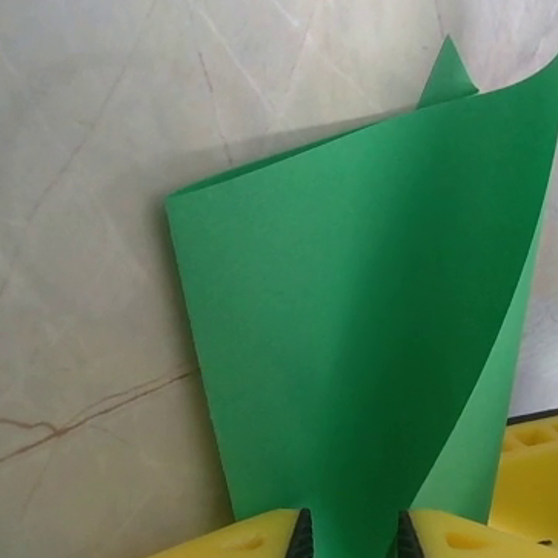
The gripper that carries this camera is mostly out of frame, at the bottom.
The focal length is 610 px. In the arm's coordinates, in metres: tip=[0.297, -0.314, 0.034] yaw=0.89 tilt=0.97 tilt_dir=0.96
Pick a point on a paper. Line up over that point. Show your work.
Paper: pixel (355, 265)
Where the gripper would land: (308, 518)
Error right in the image ≈ 0.015 m
Error up in the image ≈ 0.038 m
Image right, in the arm's axes = (cos(yaw), sin(yaw)) = (cos(0.89), sin(0.89)) = (0.629, 0.777)
Image up, in the arm's axes = (-sin(yaw), cos(yaw)) = (-0.777, 0.629)
Move = error right × image right + error up × image up = 0.015 × (0.629, 0.777) + 0.038 × (-0.777, 0.629) = (-0.020, 0.036) m
Goal = tip + move = (0.297, -0.314) + (-0.020, 0.036) = (0.277, -0.278) m
Distance to move = √((-0.020)² + 0.036²) = 0.041 m
Lined up before the move (within 0.02 m)? 0.041 ≥ 0.02, so no
